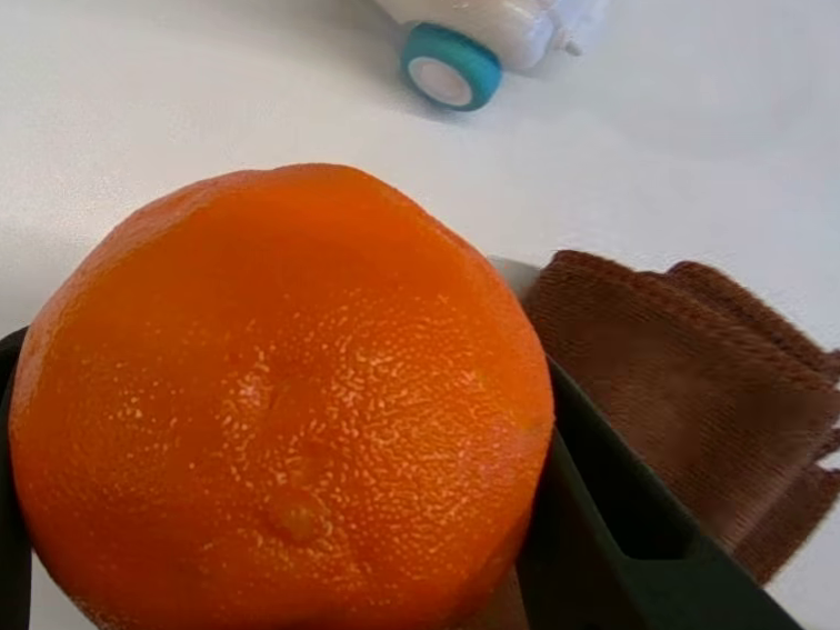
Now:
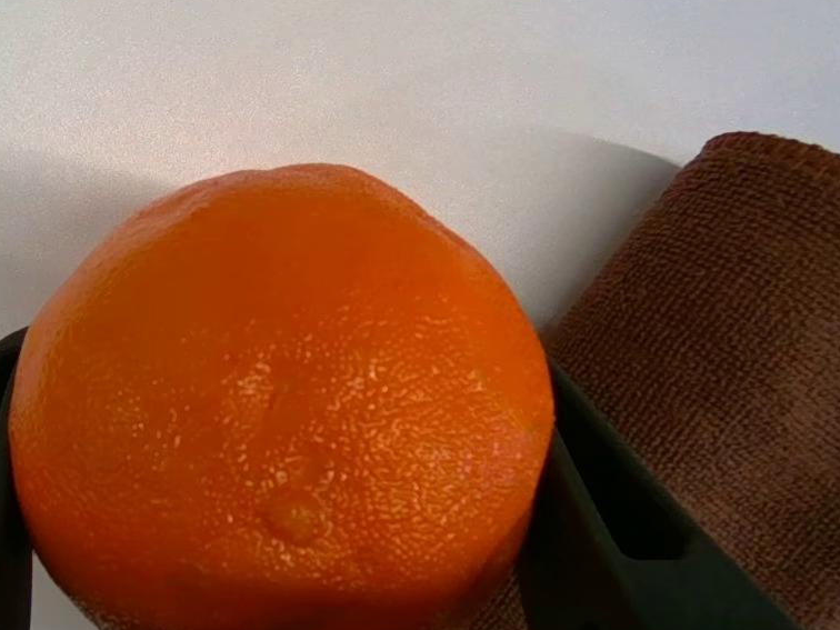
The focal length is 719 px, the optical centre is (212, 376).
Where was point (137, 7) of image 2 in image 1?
[131, 173]
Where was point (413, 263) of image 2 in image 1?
on the gripper
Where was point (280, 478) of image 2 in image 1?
moved
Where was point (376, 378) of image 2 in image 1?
moved
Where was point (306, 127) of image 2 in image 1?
hidden
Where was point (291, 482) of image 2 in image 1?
moved
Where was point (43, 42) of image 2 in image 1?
[64, 200]
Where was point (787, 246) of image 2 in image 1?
[599, 332]
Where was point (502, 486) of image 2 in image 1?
on the gripper
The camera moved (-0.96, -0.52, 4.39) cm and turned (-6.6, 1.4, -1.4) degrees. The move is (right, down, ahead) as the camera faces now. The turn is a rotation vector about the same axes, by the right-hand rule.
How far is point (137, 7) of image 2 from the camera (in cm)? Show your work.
Same point in image 1: (131, 173)
Lens distortion: small
With the camera's turn undone = (131, 173) rotated by (6.6, -1.4, 1.4) degrees = (116, 77)
Shift in y = 77 - 7 = 70 px
Pixels from centre = 77 - 376 = -299 px
Depth = (focal length * move down - pixels from centre * move ahead) / shift = (719 * (-0.52) - (-299) * 4.39) / 70 = (-373.88 - (-1312.61)) / 70 = 938.73 / 70 = 13.4 cm
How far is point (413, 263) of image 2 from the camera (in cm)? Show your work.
Same point in image 1: it moves with the camera, so can't triangulate
Estimated depth: about 7.9 cm
